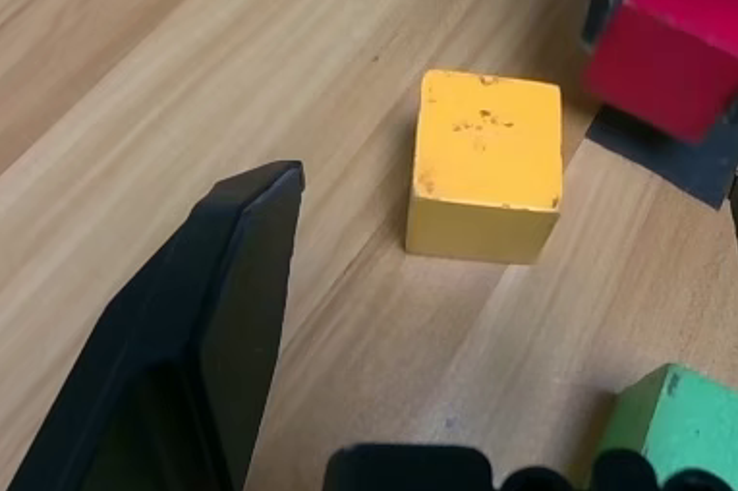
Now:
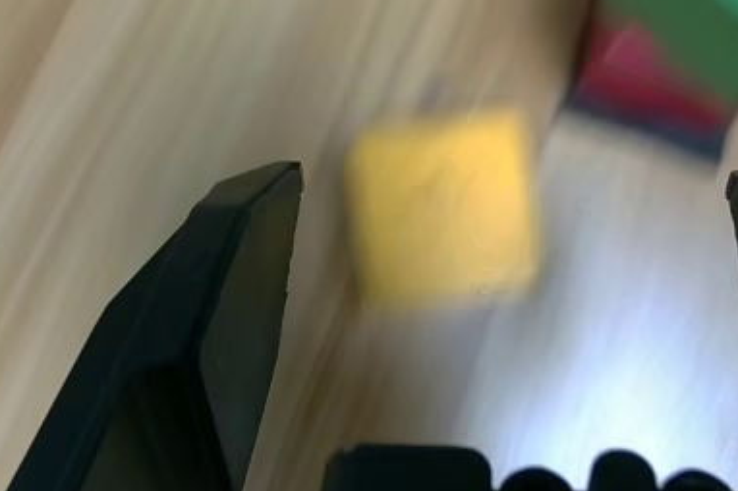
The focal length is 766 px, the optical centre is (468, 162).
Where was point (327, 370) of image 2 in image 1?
[345, 284]
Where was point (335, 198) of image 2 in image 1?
[387, 153]
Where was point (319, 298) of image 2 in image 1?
[353, 225]
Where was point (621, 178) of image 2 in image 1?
[631, 196]
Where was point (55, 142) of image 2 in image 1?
[173, 59]
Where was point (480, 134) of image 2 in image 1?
[526, 92]
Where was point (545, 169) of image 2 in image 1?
[568, 174]
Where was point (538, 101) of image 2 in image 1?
[571, 123]
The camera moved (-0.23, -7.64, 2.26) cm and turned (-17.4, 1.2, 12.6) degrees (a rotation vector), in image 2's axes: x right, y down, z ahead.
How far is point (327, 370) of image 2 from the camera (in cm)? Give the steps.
Same point in image 1: (345, 284)
Lens distortion: small
Corrected for the turn = (345, 284) rotated by (17.4, -1.2, -12.6) degrees = (333, 77)
Disparity in y = 77 − 370 = -293 px
Pixels from centre = 77 − 162 = -85 px
Depth = (focal length × move down − pixels from centre × move ahead) ÷ disparity = (766 × (-7.64) − (-85) × 2.26) ÷ (-293) = (-5852.24 − (-192.1)) ÷ (-293) = -5660.14 ÷ (-293) = 19.3 cm
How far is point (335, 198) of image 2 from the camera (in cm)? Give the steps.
Same point in image 1: (387, 153)
Lens distortion: small
Corrected for the turn = (387, 153) rotated by (17.4, -1.2, -12.6) degrees = (340, -65)
Disparity in y = -65 − 198 = -263 px
Pixels from centre = -65 − 162 = -227 px
Depth = (focal length × move down − pixels from centre × move ahead) ÷ disparity = (766 × (-7.64) − (-227) × 2.26) ÷ (-263) = (-5852.24 − (-513.02)) ÷ (-263) = -5339.22 ÷ (-263) = 20.3 cm
